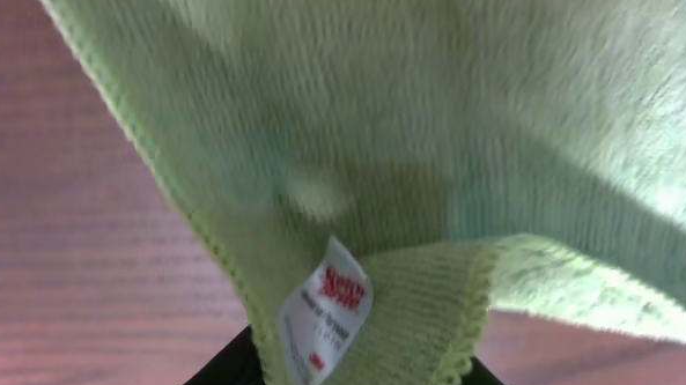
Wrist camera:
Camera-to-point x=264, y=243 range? It's about 97 mm away.
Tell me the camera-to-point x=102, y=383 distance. 134 mm or so.
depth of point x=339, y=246 Its depth is about 97 mm.
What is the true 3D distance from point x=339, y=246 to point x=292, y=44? The distance is about 49 mm.
